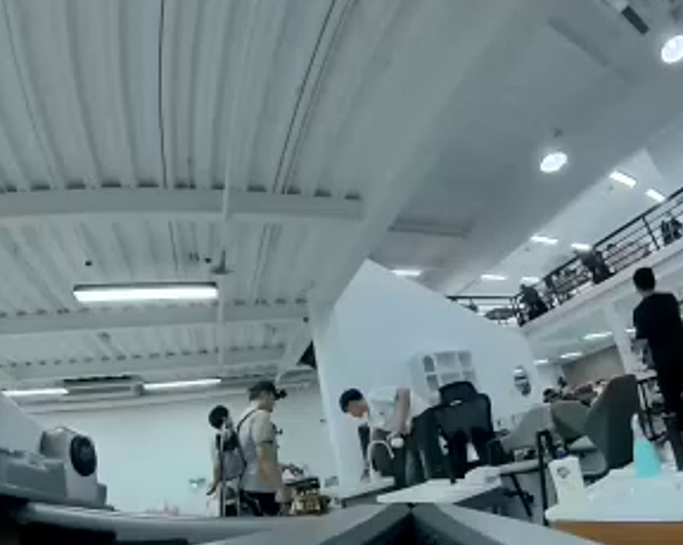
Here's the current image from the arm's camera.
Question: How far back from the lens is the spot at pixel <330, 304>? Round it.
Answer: 4.1 meters

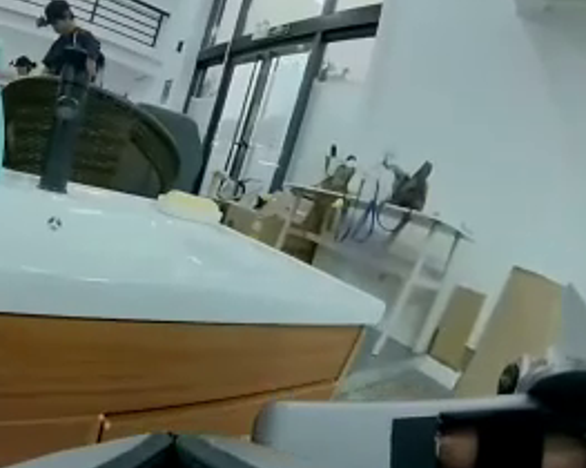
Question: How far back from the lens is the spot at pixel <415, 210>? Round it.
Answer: 1.7 meters

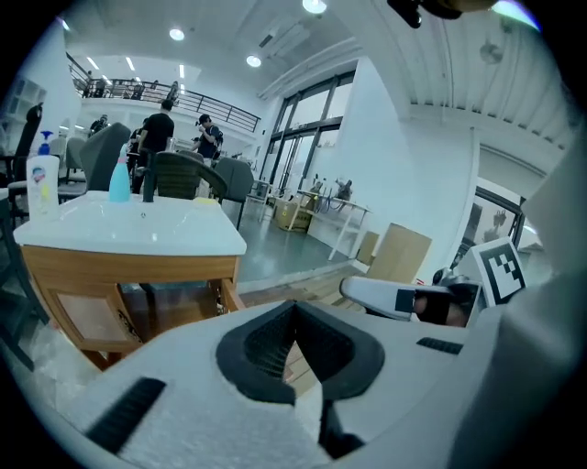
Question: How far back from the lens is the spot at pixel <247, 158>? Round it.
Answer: 5.1 meters

